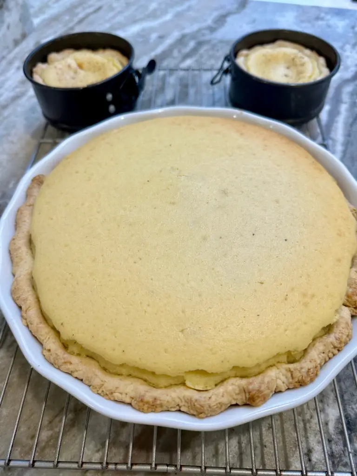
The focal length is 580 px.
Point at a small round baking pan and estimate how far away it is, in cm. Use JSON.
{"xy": [92, 95], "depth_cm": 53.6}
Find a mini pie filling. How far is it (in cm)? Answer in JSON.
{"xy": [283, 62], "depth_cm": 57.8}
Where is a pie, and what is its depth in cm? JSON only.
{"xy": [79, 67], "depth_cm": 57.7}
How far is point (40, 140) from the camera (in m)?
0.59
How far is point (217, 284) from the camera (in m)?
0.41
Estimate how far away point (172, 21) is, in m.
0.76
